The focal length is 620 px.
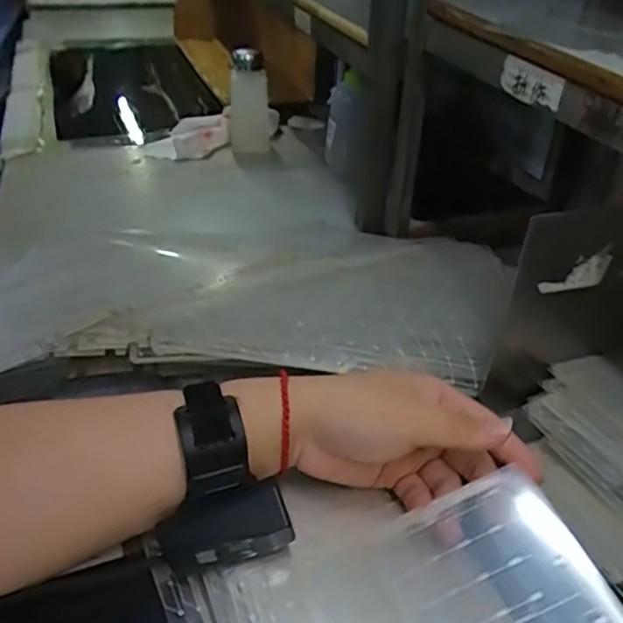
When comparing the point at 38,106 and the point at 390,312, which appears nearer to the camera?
the point at 390,312

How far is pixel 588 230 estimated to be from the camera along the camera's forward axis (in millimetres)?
736

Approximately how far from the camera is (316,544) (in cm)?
35.1

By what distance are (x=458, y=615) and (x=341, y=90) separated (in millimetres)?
681

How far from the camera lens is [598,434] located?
0.41 metres

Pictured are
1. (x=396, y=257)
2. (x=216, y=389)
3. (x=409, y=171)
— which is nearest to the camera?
(x=216, y=389)

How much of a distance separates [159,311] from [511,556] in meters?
0.28

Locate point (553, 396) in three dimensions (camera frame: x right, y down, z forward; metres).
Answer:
(0.174, 0.061, 0.444)

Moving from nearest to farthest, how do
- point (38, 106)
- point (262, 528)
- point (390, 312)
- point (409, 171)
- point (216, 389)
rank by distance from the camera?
point (262, 528) → point (216, 389) → point (390, 312) → point (409, 171) → point (38, 106)

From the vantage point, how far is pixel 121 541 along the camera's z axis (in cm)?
35.3

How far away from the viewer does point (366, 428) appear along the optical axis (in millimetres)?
350

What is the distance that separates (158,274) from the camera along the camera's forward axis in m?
0.49

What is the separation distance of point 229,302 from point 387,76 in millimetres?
284

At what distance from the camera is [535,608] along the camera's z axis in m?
0.30

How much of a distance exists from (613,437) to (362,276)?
0.22 m

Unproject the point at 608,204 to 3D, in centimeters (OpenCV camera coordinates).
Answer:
(34.8, -12.6, 72.4)

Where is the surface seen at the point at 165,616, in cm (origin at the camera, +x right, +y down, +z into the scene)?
(-7.7, 16.1, 32.7)

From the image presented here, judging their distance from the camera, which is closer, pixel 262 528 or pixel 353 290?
pixel 262 528

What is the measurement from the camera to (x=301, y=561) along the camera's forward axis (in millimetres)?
344

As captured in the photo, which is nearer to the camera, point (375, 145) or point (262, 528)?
point (262, 528)

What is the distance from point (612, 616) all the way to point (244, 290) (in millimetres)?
322

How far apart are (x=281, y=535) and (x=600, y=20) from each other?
2.018 ft

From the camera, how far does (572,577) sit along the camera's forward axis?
12.05 inches
